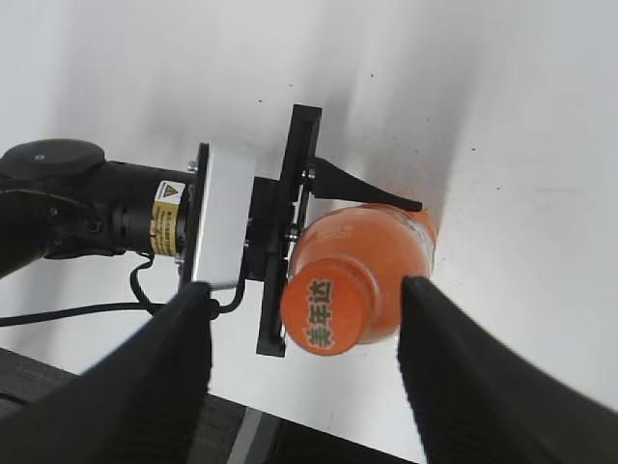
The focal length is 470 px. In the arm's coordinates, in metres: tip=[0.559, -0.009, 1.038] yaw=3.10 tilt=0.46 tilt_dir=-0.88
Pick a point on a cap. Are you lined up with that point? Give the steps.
Cap: at (324, 310)
Where the gripper would land: (331, 289)
Offset right in the image ≈ -0.002 m
Offset up in the image ≈ -0.007 m
Image right, in the arm's axes = (cos(yaw), sin(yaw)) = (cos(3.10), sin(3.10)) = (-0.999, 0.042)
Image up, in the arm's axes = (-sin(yaw), cos(yaw)) = (-0.042, -0.999)
Move = offset right × image right + offset up × image up = -0.002 × (-0.999, 0.042) + (-0.007) × (-0.042, -0.999) = (0.002, 0.007) m
Goal = tip + move = (0.559, -0.009) + (0.002, 0.007) = (0.561, -0.002) m
Length of the move = √(0.002² + 0.007²) = 0.007 m
Lined up (within 0.02 m)? 0.007 < 0.02, so yes
